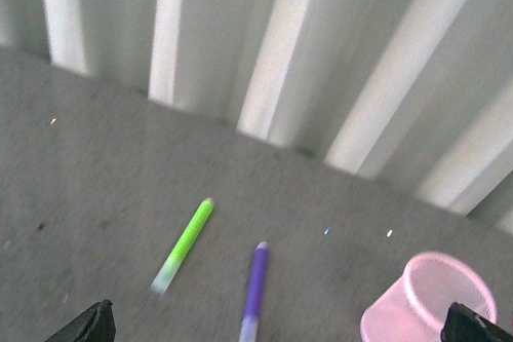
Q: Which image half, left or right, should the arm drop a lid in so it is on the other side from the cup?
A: left
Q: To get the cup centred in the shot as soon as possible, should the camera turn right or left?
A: right
